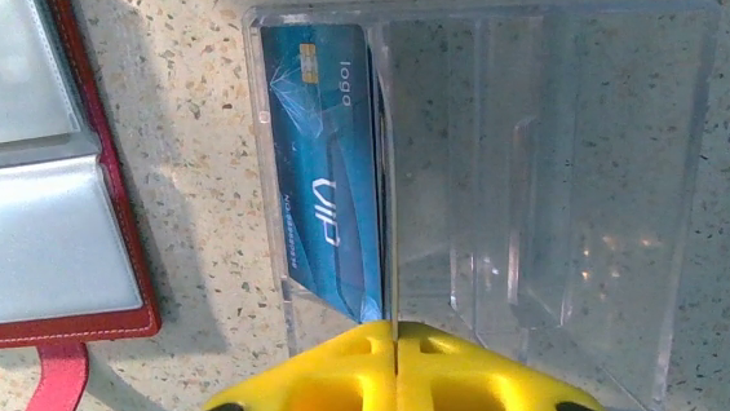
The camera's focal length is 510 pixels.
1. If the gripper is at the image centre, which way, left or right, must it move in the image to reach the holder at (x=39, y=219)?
Left.
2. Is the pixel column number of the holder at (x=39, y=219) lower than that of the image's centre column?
Yes.
